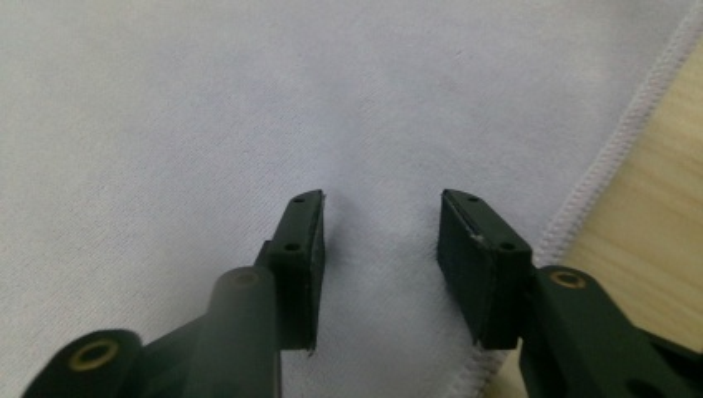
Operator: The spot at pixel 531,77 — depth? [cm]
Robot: approx. 11.9 cm
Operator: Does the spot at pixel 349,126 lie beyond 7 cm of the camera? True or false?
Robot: true
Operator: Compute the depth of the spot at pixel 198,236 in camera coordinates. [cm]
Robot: approx. 11.1 cm
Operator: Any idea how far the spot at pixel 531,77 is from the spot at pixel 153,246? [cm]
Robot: approx. 13.4 cm
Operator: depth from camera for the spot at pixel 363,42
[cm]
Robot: approx. 14.4 cm
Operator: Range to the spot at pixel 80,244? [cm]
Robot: approx. 11.8 cm
